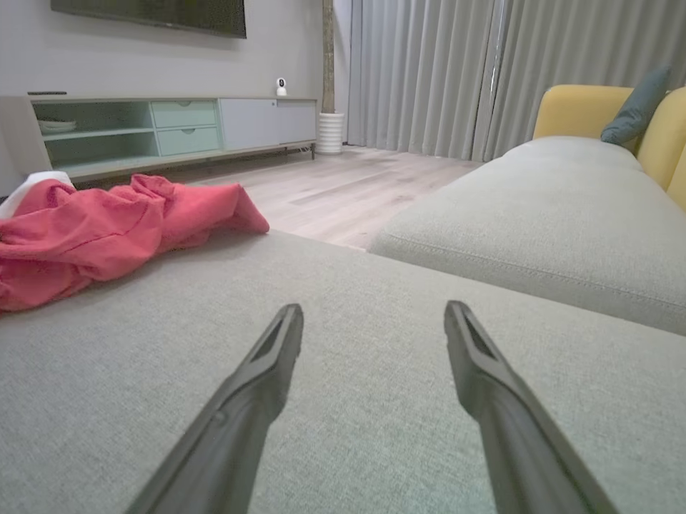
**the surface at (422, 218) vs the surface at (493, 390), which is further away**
The surface at (422, 218).

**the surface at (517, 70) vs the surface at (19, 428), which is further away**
The surface at (517, 70).

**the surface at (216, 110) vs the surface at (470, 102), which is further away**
The surface at (470, 102).

